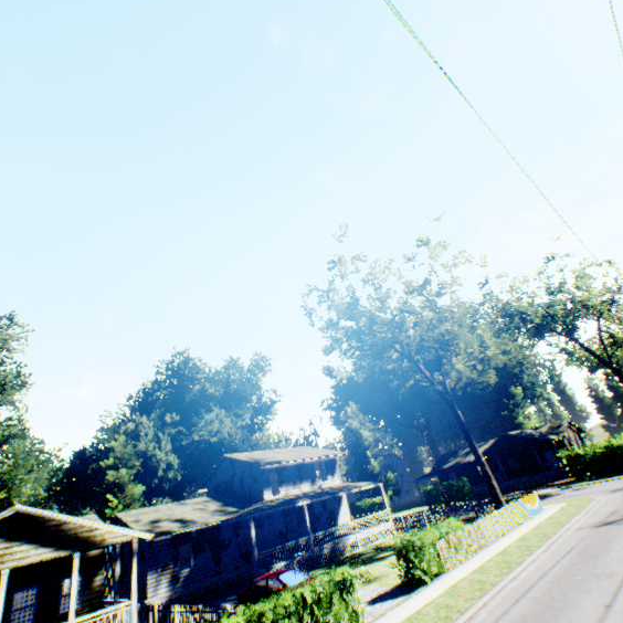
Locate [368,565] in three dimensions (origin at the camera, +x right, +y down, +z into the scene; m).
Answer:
(3.59, 16.20, 22.71)

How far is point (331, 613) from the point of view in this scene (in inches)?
470

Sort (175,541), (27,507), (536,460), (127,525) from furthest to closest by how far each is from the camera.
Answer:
(536,460)
(127,525)
(175,541)
(27,507)

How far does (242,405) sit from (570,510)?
126 feet

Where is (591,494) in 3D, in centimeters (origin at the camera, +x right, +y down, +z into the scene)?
(2178, 1437, 2803)

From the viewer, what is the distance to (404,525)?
37.0m

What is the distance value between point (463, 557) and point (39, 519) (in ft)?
65.5

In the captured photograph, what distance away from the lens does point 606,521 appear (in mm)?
18672

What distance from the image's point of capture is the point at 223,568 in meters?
26.5

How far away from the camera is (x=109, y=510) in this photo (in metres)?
35.9

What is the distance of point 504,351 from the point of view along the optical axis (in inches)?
3044

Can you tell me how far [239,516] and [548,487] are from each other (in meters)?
34.2

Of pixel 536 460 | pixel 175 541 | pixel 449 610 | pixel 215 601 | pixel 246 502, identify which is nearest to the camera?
pixel 449 610

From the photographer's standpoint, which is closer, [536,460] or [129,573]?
[129,573]

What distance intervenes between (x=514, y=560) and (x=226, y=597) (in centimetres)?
1851

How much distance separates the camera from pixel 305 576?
17.1 meters

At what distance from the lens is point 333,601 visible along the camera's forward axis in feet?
40.3

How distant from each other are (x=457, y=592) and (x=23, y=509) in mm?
18002

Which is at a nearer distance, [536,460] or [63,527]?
[63,527]

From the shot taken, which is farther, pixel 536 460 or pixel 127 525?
pixel 536 460

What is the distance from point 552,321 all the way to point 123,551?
5615cm

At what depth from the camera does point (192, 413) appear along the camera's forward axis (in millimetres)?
53297

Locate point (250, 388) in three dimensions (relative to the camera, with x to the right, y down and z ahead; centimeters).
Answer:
(-940, 1198, 5395)
